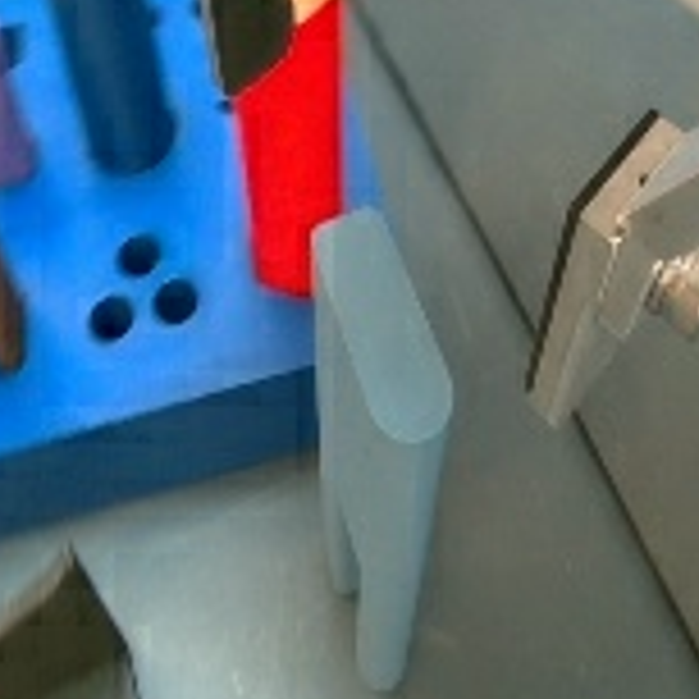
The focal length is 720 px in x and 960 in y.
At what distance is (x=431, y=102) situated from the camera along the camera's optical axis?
40.2 centimetres

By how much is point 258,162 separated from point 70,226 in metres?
0.107

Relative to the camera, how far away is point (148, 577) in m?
0.298

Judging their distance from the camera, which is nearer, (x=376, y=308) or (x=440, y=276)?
(x=376, y=308)

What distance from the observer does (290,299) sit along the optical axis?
0.298m

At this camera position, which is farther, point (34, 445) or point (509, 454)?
point (509, 454)

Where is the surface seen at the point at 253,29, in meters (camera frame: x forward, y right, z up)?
(0.126, -0.017, 0.043)

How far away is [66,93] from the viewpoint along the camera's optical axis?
0.353m

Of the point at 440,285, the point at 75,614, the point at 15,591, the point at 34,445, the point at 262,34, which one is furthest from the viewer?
the point at 440,285

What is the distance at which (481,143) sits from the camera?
1.232 feet

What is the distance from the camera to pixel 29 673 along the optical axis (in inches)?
9.90

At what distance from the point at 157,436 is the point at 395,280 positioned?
0.483 feet

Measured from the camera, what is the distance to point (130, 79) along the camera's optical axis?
0.300m

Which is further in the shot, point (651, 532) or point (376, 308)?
point (651, 532)

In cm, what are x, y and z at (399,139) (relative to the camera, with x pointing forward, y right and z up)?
(41.1, 2.9, 9.1)

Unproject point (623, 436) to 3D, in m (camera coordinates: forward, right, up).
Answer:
(0.307, 0.119, -0.028)

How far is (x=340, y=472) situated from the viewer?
0.707 ft

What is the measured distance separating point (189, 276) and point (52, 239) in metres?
0.064

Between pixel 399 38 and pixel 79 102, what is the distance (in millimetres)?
197

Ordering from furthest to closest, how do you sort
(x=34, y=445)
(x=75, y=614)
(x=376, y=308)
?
1. (x=34, y=445)
2. (x=75, y=614)
3. (x=376, y=308)

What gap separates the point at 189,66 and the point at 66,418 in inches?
6.22

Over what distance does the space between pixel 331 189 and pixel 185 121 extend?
109mm

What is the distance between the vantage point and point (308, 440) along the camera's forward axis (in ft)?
1.048
